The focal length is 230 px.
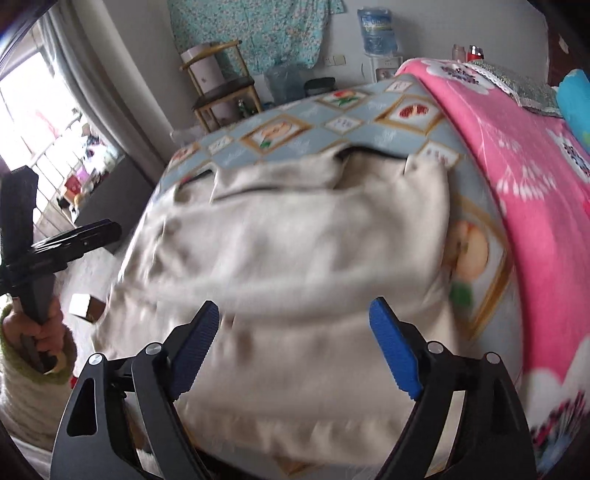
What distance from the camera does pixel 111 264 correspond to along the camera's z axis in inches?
45.54

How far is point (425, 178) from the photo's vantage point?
0.761 ft

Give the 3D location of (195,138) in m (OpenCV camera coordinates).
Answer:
(-0.688, -0.749, 1.379)

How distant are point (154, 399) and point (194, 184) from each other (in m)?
0.412

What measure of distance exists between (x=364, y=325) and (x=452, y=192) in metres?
0.193

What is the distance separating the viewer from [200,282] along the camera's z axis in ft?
0.835

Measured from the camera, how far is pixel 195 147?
1.755ft

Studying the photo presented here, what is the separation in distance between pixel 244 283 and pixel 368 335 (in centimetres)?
13.7

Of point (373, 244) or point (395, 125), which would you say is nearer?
point (373, 244)

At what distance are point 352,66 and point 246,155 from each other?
1.674 meters

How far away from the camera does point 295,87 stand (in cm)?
144.7

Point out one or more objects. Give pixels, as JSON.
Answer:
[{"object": "pink blanket", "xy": [516, 155]}]

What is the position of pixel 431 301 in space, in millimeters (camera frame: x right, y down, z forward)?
(118, 48, 162)

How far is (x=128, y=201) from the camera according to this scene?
3.968 feet

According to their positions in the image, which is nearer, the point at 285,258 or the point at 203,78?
the point at 285,258

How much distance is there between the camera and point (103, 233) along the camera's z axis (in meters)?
0.150

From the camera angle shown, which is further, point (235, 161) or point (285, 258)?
point (235, 161)

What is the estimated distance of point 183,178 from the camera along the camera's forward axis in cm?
45.0
